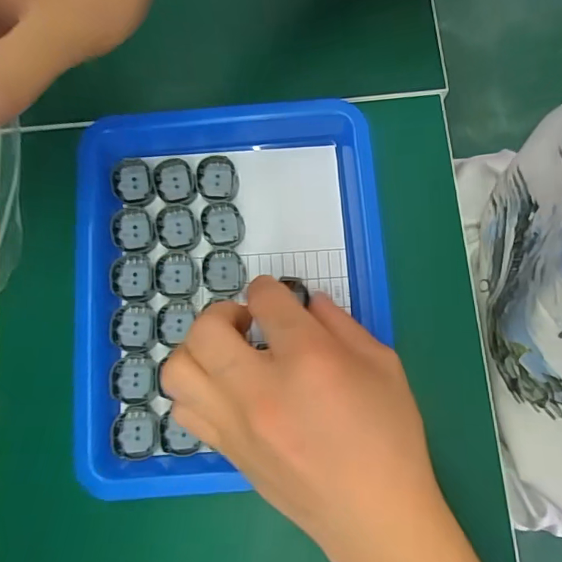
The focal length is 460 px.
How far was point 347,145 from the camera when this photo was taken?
0.295 meters

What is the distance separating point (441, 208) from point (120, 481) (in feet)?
0.840

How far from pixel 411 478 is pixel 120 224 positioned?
0.213 m

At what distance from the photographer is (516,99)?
1040 mm

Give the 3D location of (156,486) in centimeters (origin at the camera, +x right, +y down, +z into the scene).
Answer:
(-6.5, 10.7, 24.6)

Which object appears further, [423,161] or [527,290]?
[423,161]

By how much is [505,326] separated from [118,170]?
0.877ft

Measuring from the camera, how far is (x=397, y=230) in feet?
1.025

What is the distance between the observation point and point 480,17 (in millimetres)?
993

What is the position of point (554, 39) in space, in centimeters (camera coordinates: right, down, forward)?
(61.8, -54.8, 101.3)

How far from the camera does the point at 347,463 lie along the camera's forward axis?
6.83 inches

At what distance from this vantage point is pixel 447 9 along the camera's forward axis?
98.1 cm

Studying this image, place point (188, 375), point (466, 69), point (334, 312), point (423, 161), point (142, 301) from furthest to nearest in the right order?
point (466, 69)
point (423, 161)
point (142, 301)
point (334, 312)
point (188, 375)

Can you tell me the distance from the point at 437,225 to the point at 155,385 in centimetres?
20.8

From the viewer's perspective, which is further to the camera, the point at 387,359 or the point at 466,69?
the point at 466,69

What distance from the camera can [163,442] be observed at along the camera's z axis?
0.875 ft

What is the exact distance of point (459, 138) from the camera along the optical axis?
105.9cm

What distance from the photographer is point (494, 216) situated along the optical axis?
1.141ft

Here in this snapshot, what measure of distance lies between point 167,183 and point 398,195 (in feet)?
0.503

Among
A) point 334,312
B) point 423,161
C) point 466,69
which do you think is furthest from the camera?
point 466,69

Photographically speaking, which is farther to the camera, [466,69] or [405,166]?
[466,69]

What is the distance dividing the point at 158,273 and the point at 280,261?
7.4 centimetres

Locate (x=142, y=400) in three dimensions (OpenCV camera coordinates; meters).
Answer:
(-0.078, 0.067, 0.267)
